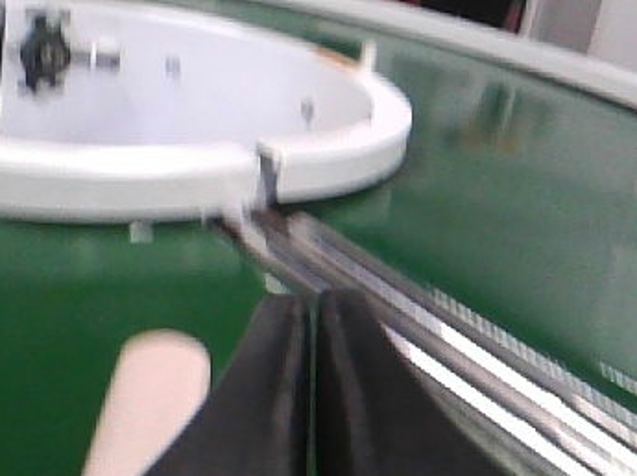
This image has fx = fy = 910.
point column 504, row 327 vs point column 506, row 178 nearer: point column 504, row 327
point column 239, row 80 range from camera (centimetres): 110
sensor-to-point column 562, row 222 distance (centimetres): 80
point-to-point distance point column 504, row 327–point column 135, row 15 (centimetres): 70
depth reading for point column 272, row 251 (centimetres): 64
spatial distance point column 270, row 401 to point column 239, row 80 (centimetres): 102
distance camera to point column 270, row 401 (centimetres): 11
